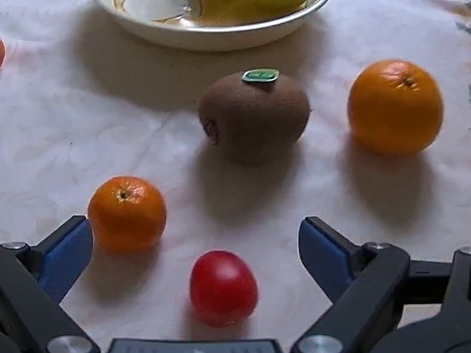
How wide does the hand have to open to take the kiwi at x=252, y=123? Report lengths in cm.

Just about 5.7cm.

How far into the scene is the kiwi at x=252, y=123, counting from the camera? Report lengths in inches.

8.1in or so.

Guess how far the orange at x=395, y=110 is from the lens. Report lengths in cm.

About 20.3cm from the camera.

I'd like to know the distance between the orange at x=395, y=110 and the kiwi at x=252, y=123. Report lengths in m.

It's about 0.076m.

